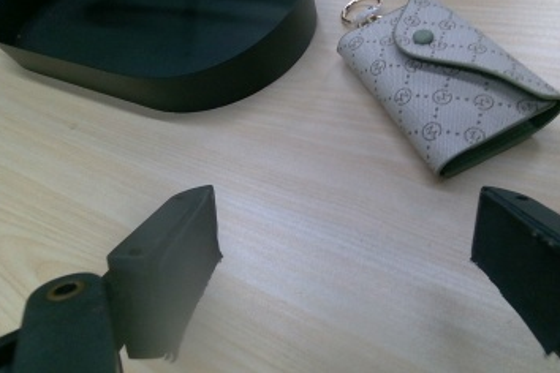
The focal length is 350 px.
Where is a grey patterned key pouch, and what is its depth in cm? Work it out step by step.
Location: (462, 97)
Endpoints: (395, 120), (492, 42)
Size in the image = sqrt((492 - 395)**2 + (120 - 42)**2) = 124 px
True size ~ 6.0 cm
Depth = focal length * true size / size in the image = 350 * 6.0 / 124 = 16.9 cm
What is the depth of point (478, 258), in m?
0.095
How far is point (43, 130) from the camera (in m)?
0.234
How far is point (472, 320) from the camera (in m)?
0.129
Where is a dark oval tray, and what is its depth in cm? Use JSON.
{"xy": [177, 52], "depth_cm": 24.7}
